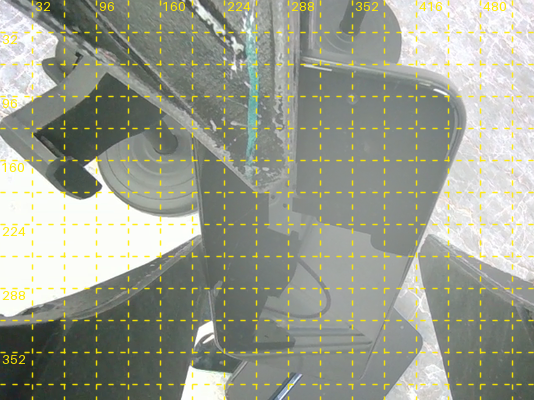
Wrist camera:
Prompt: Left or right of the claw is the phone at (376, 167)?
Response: right

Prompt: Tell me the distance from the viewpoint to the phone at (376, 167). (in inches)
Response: 3.9 inches

